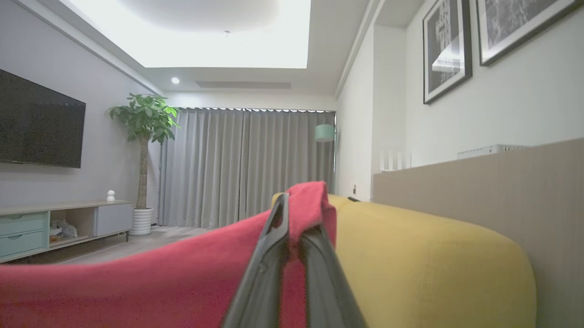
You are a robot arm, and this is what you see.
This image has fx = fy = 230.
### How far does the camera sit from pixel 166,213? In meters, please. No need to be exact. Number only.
3.74

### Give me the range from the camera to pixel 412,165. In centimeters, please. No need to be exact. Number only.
169

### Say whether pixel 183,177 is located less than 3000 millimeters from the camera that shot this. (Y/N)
N

